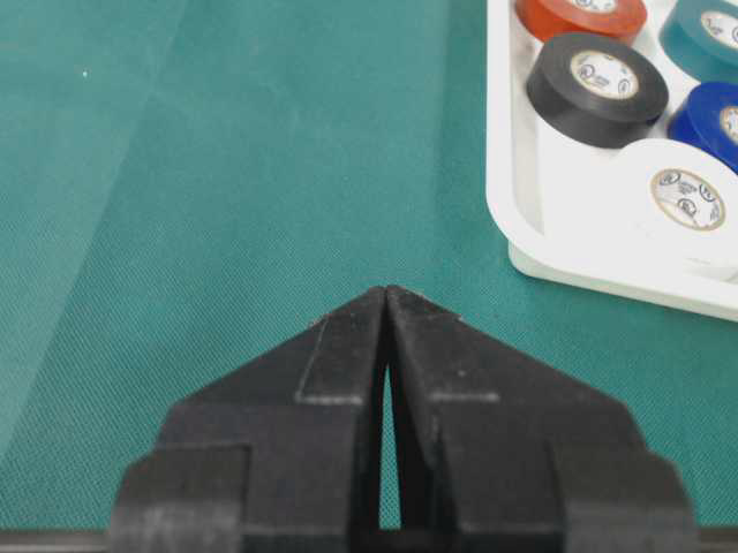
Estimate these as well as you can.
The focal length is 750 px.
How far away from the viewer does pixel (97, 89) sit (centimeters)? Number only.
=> 27.4
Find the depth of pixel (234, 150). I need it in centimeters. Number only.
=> 26.3
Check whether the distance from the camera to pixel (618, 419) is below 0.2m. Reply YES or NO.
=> YES
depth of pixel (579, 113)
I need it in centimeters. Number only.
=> 27.6
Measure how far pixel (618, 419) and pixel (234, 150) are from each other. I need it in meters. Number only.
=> 0.206
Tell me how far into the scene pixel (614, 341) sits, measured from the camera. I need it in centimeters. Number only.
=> 23.1
